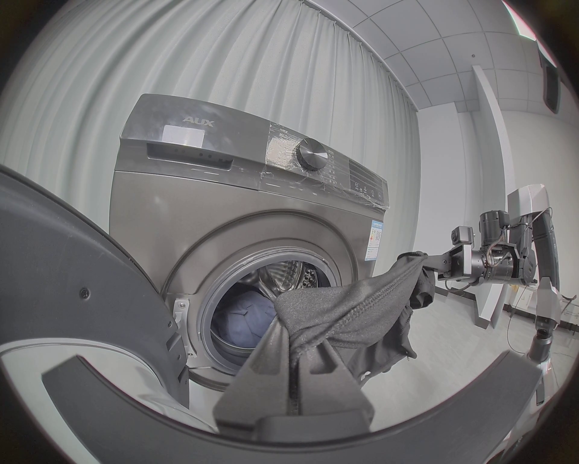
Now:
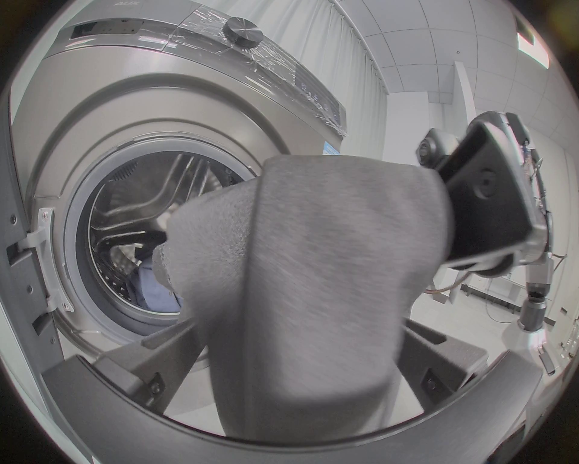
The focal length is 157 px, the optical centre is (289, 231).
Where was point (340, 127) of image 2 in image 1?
[383, 203]
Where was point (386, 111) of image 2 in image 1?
[418, 130]
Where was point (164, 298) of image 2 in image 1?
[244, 333]
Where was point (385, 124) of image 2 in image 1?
[419, 143]
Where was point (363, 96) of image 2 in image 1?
[394, 122]
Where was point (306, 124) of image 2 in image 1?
[358, 214]
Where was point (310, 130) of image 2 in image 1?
[361, 218]
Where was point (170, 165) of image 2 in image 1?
hidden
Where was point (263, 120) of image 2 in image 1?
[330, 225]
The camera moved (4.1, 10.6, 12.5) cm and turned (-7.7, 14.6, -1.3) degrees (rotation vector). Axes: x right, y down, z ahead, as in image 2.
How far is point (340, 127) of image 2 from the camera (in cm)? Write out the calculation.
Same point in image 1: (383, 203)
Lens distortion: too large to triangulate
Depth ~ 29.8 cm
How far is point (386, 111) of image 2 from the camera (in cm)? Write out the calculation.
Same point in image 1: (418, 130)
Lens distortion: too large to triangulate
Depth ~ 197.7 cm
